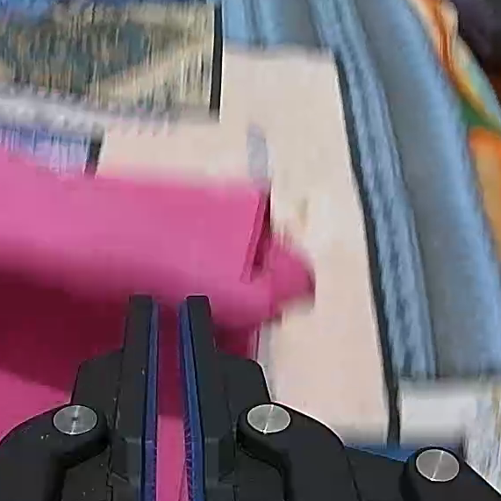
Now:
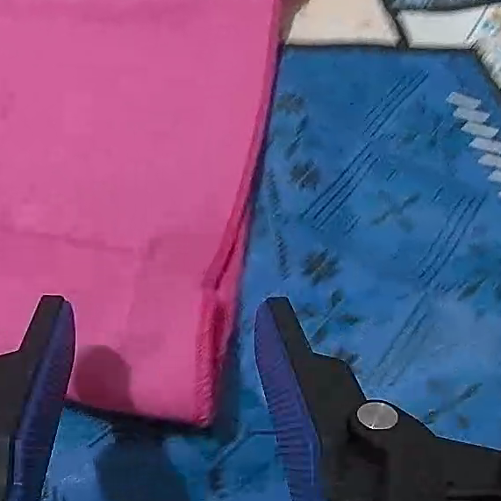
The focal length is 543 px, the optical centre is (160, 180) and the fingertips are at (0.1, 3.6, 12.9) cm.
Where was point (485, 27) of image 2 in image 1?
[479, 410]
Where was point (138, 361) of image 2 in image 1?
out of view
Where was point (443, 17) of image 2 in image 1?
[441, 394]
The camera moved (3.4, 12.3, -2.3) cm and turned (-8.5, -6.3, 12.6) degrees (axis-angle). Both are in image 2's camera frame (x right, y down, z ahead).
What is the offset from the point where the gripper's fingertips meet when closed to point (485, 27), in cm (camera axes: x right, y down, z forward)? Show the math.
Same point in image 1: (479, 410)
Lens distortion: too large to triangulate
Estimated depth ≈ 23.6 cm
Right of the camera ≈ 16.8 cm
Down from the camera ≈ -7.9 cm
Offset = (right, down, depth) - fingertips = (16.8, -7.9, 23.6) - (0.1, 3.6, 12.9) = (16.7, -11.5, 10.7) cm
Is that point where the fingertips would close? no
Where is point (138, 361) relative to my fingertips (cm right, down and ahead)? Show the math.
Same point in image 1: out of view, so can't triangulate
Estimated depth ≈ 14.0 cm
Right of the camera ≈ -0.6 cm
Down from the camera ≈ 4.9 cm
Offset = (right, down, depth) - fingertips = (-0.6, 4.9, 14.0) - (0.1, 3.6, 12.9) = (-0.7, 1.3, 1.1) cm
Is that point where the fingertips would close? maybe
